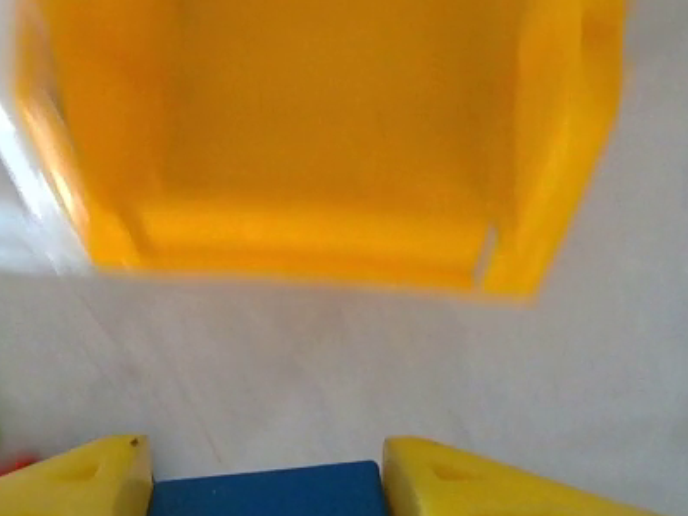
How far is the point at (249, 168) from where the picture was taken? It's roughly 8.1 inches from the lens.
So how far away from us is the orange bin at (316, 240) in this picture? Maybe 6.8 inches.
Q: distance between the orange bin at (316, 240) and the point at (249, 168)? roughly 1.8 inches
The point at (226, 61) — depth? The point at (226, 61) sits about 8.0 inches away.
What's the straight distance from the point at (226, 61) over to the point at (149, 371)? Around 4.0 inches, point to point.
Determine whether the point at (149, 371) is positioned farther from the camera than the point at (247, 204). Yep.
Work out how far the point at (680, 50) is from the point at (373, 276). About 4.4 inches apart.
